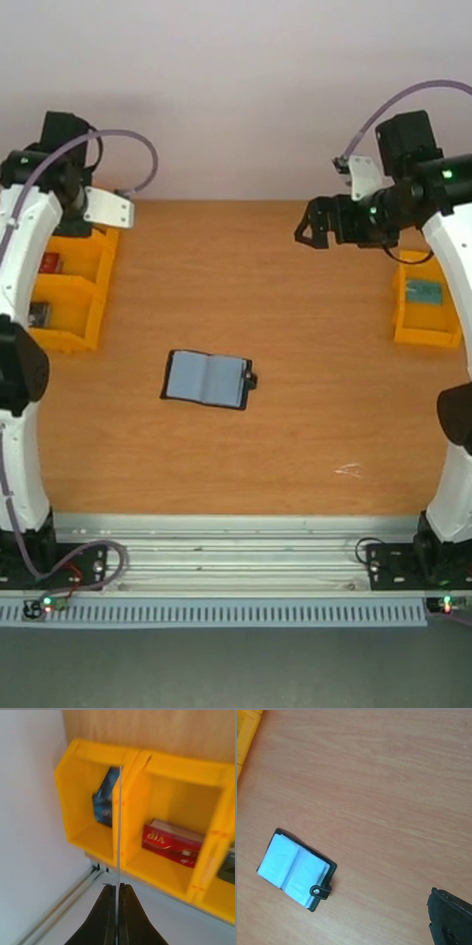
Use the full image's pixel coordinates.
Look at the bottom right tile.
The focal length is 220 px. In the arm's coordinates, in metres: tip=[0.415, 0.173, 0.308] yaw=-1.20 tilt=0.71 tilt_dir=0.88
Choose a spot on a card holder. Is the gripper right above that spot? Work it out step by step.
Card holder: pixel (297, 871)
Where the gripper would land: (396, 870)
Offset right in the image ≈ -0.183 m
Offset up in the image ≈ -0.005 m
Image right, in the arm's axes = (cos(yaw), sin(yaw)) = (cos(-1.20), sin(-1.20)) = (0.362, -0.932)
Image up, in the arm's axes = (-sin(yaw), cos(yaw)) = (0.932, 0.362)
Move = offset right * image right + offset up * image up = -0.183 * (0.362, -0.932) + (-0.005) * (0.932, 0.362) = (-0.071, 0.169) m
New position = tip + move = (0.415, 0.173) + (-0.071, 0.169) = (0.344, 0.342) m
Length of the move = sqrt((-0.071)^2 + 0.169^2) = 0.183 m
Lined up (within 0.02 m)? 0.183 >= 0.02, so no
